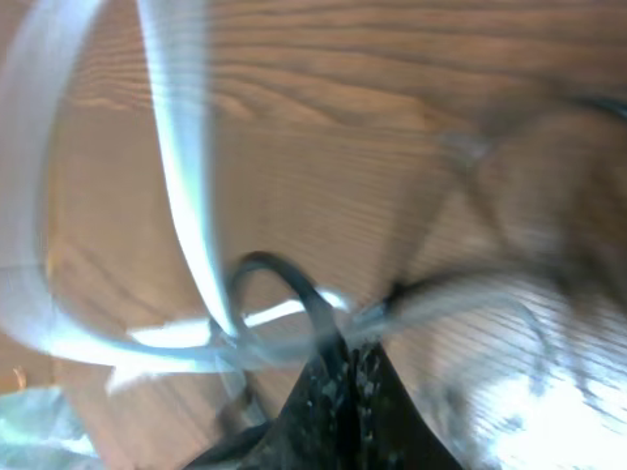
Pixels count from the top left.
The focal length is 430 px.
Can you tell how far pixel [18, 282] is from the camera? Roughly is fine. Spell it out.
Six hundred eighty-two millimetres.
Pixel [580, 85] — depth? Roughly is fine. Spell it out.
One hundred forty-two millimetres.
Say whether pixel [148, 321] sits closer to the lens than pixel [261, 387] does. Write 1 for yes and 0 for no.
0
Depth-wise, pixel [397, 47] or pixel [259, 319]: which comes first?
Pixel [397, 47].
distance from camera to pixel [549, 345]? Roughly is fine. Spell it out.
One hundred fifty-four millimetres.
What is the true 3D distance from pixel [261, 387] to pixel [397, 47]? Roughly is fine. Spell it out.
Two hundred twenty-seven millimetres.
